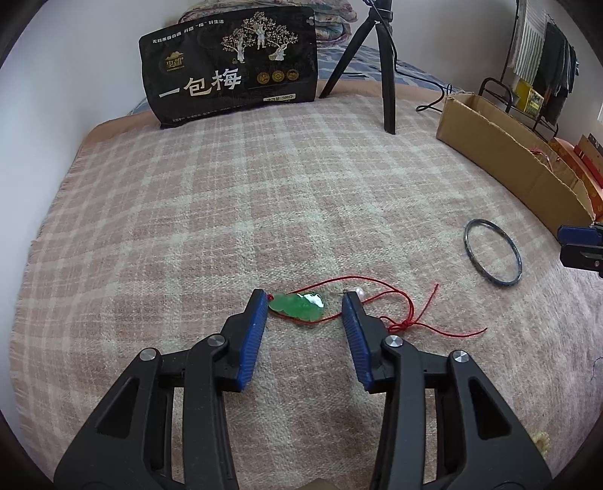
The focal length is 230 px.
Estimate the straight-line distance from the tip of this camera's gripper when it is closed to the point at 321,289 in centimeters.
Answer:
1.2

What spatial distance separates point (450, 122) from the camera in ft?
0.727

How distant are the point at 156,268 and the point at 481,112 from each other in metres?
0.501

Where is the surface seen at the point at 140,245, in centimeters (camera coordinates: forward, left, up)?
(14.2, 12.0, -0.6)

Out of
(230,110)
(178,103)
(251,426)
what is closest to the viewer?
(251,426)

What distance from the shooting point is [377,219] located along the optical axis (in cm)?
16.3

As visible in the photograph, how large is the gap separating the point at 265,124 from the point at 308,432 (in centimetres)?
28.5

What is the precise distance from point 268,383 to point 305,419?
0.027 m

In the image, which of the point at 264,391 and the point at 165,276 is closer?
the point at 264,391

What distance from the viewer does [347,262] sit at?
5.57 inches

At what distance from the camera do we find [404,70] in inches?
24.60

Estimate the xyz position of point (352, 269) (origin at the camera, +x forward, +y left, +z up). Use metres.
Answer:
(0.139, -0.030, -0.019)

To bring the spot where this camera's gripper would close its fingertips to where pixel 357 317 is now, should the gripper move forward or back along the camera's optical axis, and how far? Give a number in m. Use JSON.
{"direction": "back", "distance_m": 0.037}

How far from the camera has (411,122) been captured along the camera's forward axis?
27.2 centimetres

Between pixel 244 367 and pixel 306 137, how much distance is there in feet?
0.724

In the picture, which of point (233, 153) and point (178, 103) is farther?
point (178, 103)

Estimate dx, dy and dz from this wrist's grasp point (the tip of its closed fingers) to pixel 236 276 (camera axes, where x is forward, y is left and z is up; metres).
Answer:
(0.003, 0.039, 0.012)

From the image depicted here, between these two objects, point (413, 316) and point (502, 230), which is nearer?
point (413, 316)

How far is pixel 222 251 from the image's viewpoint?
0.470 ft

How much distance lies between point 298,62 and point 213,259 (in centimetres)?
27.6

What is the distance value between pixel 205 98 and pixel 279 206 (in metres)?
0.207

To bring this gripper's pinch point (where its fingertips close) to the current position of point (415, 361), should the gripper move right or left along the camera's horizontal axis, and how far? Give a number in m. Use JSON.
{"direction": "right", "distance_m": 0.038}

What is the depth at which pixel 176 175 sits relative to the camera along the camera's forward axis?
18.9cm

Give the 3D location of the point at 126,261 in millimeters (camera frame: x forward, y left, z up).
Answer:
(133, 128, -17)

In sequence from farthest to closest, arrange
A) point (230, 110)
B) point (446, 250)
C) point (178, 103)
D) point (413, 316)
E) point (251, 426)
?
1. point (230, 110)
2. point (178, 103)
3. point (446, 250)
4. point (413, 316)
5. point (251, 426)

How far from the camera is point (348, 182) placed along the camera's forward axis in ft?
0.611

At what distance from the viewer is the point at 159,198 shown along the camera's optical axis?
0.561 ft
